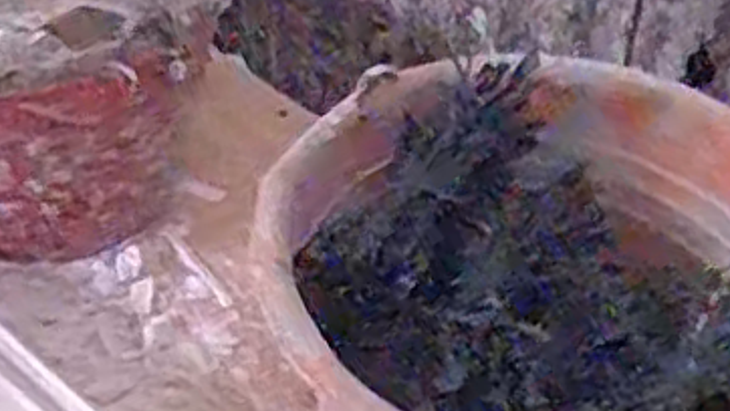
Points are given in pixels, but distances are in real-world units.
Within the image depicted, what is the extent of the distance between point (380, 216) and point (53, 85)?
195mm

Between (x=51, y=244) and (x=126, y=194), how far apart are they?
0.204ft

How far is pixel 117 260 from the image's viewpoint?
749 mm

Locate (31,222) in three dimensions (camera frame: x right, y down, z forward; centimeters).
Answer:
(-21.0, 1.0, 71.6)

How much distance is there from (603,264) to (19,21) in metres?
0.34

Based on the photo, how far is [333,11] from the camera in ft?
4.86

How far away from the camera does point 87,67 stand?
0.61 m

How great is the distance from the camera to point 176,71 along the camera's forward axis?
2.102 ft

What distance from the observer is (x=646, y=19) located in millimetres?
1200

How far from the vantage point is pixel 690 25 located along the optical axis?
3.833ft

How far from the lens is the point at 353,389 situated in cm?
45.3

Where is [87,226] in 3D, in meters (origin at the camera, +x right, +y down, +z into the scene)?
(-0.178, 0.013, 0.733)

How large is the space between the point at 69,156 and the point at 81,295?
10.8 centimetres

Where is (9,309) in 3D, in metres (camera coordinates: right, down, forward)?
(-0.226, 0.065, 0.716)

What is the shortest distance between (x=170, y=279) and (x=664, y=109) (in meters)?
0.33

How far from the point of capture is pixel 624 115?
622 millimetres

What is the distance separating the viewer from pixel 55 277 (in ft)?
2.43

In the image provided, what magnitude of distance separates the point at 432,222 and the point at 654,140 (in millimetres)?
144
